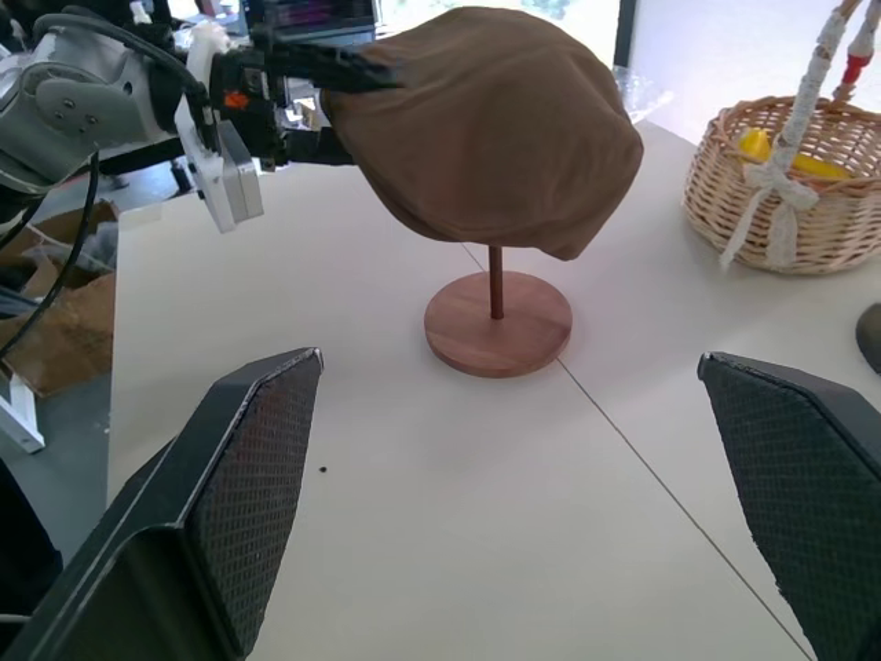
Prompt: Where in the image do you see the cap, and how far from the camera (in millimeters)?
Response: (x=489, y=124), 329 millimetres

